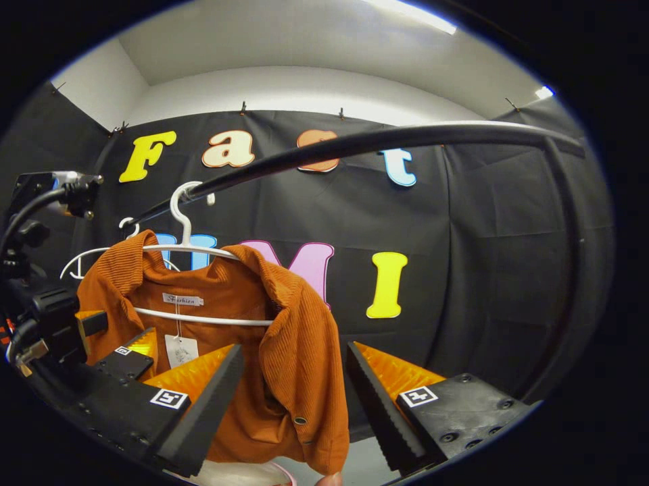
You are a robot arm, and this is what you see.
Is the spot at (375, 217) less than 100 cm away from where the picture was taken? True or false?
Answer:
True.
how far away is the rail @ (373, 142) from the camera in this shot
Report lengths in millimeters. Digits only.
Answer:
119
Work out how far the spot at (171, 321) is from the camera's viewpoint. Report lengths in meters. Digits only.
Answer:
0.210
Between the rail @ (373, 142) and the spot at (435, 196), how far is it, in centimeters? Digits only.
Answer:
101.1
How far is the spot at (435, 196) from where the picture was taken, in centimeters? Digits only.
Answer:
96.0
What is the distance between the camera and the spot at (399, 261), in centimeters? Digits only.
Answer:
79.7
